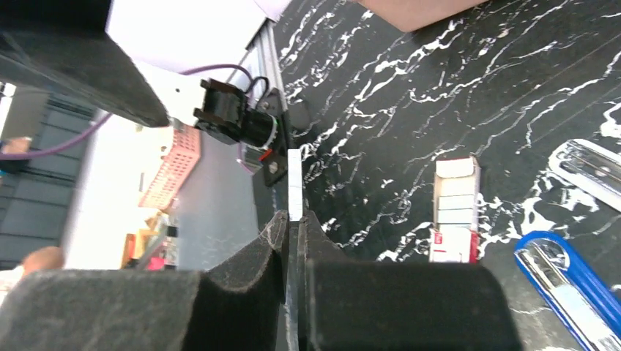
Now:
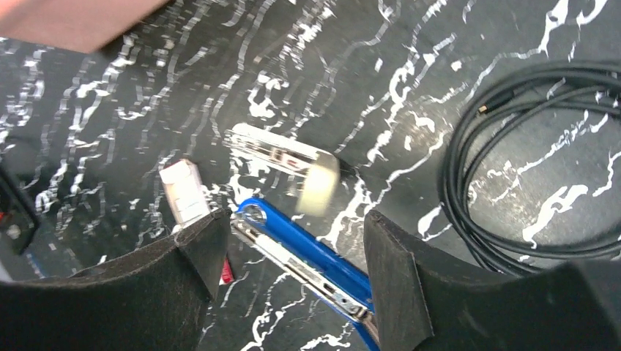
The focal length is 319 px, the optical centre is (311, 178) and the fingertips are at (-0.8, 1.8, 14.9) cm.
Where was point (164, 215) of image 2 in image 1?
[413, 206]
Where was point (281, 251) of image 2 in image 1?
[591, 319]
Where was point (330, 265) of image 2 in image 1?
out of view
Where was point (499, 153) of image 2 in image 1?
out of view
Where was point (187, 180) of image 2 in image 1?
[465, 181]
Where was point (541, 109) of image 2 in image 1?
out of view
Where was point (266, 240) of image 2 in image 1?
[570, 295]
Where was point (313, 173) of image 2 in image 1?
out of view
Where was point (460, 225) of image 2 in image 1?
out of view
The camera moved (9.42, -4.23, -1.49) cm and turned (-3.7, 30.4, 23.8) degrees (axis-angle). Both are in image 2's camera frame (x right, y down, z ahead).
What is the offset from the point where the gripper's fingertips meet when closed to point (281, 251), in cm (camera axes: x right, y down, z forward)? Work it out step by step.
Same point in image 1: (591, 319)
Lens distortion: small
Corrected for the turn = (591, 319) rotated by (3.7, -30.4, -23.8) degrees = (392, 201)
Parallax in x = 392 - 281 = 111 px
Pixels from centre = 392 - 311 = 81 px
Depth = (focal length · move right - pixels from centre · move ahead) / parallax = (319 · 9.42 - 81 · (-1.49)) / 111 = (3004.98 - (-120.69)) / 111 = 3125.67 / 111 = 28.2 cm
Right of the camera = (x - centre x) · depth / focal length = (281 - 311) · 28.2 / 319 = -2.7 cm
Down from the camera = (y - centre y) · depth / focal length = (251 - 178) · 28.2 / 319 = 6.5 cm
From the fingertips = (right, down, depth) - fingertips = (-2.7, 6.5, 28.2) - (-0.8, 1.8, 14.9) = (-1.9, 4.7, 13.3) cm
Between the fingers? no
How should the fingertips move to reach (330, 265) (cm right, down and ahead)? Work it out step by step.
Same point in image 1: out of view, so can't triangulate
Depth ≈ 27.3 cm
Right of the camera = (x - centre x) · depth / focal length = (330 - 311) · 27.3 / 319 = 1.6 cm
Down from the camera = (y - centre y) · depth / focal length = (265 - 178) · 27.3 / 319 = 7.4 cm
From the fingertips = (right, down, depth) - fingertips = (1.6, 7.4, 27.3) - (-0.8, 1.8, 14.9) = (2.4, 5.6, 12.4) cm
Between the fingers? no
